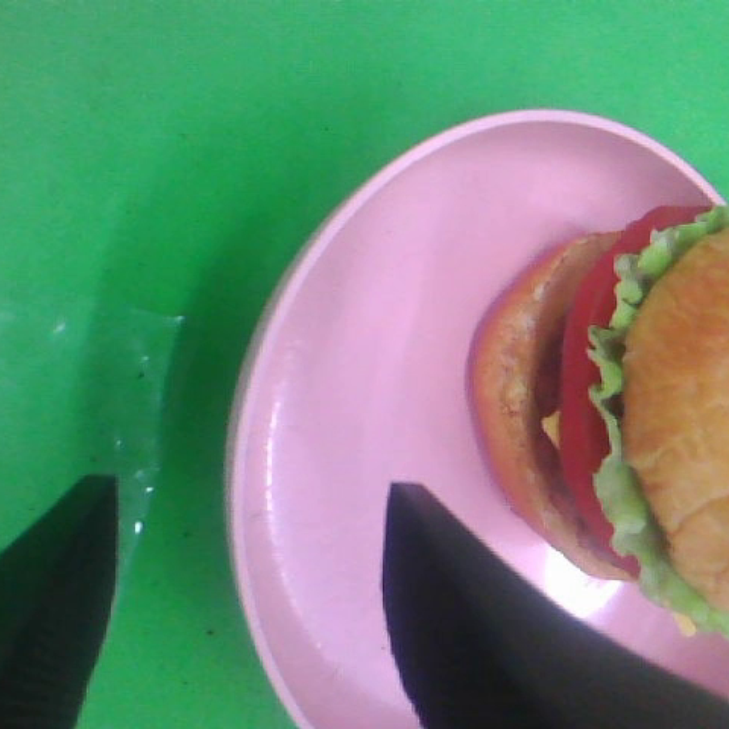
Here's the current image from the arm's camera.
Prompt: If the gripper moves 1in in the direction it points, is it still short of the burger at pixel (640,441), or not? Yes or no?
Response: Yes.

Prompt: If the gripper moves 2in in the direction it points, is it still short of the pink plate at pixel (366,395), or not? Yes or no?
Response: Yes.

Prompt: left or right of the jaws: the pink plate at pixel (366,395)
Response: right

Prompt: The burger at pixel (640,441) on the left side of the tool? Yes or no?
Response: No.

